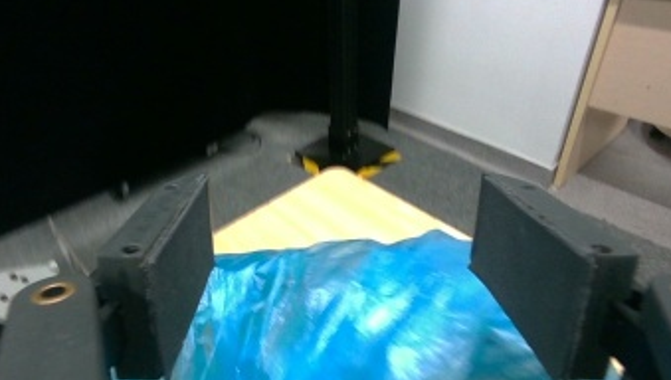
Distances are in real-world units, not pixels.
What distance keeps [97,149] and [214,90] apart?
17.66 inches

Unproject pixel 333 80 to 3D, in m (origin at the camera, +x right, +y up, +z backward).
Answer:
(-0.010, 0.414, -1.605)

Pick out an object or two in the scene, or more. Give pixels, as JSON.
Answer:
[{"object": "bag", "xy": [365, 323]}]

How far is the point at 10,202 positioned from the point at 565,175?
1.79 meters

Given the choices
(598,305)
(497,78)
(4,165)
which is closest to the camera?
(598,305)

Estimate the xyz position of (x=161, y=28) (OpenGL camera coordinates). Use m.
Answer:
(-0.535, 0.496, -1.267)

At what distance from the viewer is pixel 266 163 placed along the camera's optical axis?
1.70 m

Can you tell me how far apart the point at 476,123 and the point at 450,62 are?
0.25m

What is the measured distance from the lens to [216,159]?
1.73 metres

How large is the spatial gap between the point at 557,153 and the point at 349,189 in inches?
45.14

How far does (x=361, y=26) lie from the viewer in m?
1.50

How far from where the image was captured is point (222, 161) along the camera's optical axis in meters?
1.72

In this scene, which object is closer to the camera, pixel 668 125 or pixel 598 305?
pixel 598 305

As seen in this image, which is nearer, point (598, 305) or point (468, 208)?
point (598, 305)

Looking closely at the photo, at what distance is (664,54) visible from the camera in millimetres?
1170

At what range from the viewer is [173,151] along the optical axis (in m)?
1.54

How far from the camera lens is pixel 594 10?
1.21 meters

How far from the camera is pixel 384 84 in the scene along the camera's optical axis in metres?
1.60
